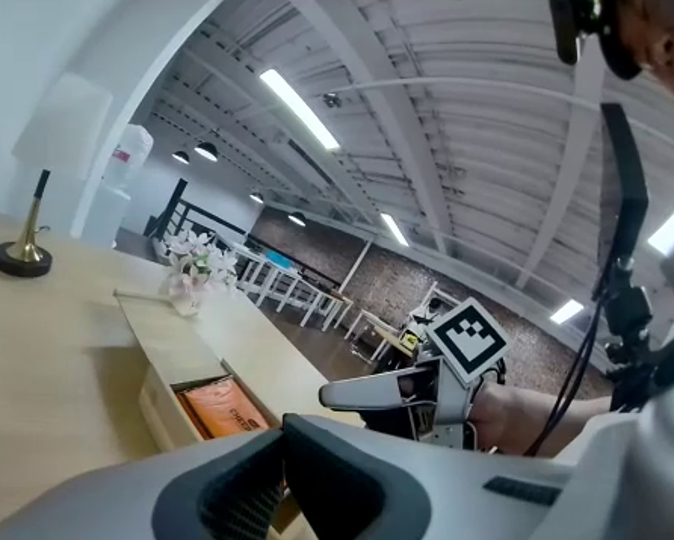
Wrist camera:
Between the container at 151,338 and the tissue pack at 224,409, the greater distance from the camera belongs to the container.
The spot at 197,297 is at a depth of forty-eight centimetres.
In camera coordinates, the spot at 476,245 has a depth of three hundred ninety-five centimetres.
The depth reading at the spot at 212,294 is forty-five centimetres.
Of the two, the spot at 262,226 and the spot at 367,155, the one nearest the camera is the spot at 367,155.
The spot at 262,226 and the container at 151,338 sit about five hundred forty-six centimetres from each other.
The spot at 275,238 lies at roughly five hundred twenty-two centimetres from the camera.
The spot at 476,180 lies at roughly two hundred seventy-two centimetres from the camera.
